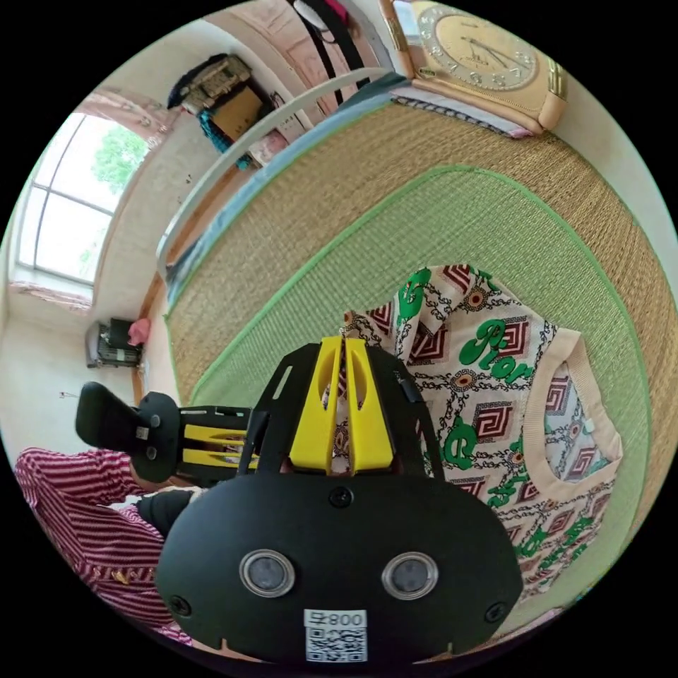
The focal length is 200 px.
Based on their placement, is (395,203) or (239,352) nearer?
(395,203)

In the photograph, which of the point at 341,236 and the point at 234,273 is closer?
the point at 341,236

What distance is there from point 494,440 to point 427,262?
0.803 ft

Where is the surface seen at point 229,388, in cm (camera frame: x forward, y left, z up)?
(38.4, 24.4, -9.0)

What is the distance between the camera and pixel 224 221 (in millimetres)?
477

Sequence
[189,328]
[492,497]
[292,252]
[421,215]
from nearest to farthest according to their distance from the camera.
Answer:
[492,497] → [421,215] → [292,252] → [189,328]

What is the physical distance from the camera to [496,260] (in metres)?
0.212

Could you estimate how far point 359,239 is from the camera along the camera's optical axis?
297mm

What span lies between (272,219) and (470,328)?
1.473 feet

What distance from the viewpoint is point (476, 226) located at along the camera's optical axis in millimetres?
223

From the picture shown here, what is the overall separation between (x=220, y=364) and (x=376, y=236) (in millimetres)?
411

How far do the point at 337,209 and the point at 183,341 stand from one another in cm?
55.0

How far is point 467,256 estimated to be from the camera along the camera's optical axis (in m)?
0.229

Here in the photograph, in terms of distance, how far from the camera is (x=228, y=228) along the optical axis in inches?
18.10

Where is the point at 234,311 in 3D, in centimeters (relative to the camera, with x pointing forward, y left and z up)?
(40.0, 24.0, 7.5)

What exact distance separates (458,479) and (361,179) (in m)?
0.513

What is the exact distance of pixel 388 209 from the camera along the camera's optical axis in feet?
0.923

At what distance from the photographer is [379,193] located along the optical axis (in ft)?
0.956

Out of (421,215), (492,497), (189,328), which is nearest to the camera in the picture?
(492,497)

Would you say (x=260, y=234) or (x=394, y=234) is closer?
(x=394, y=234)

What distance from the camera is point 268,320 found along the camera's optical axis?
35.8 centimetres

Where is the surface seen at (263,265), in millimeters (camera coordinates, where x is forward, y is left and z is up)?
(380, 169, 168)

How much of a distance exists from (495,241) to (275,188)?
499mm
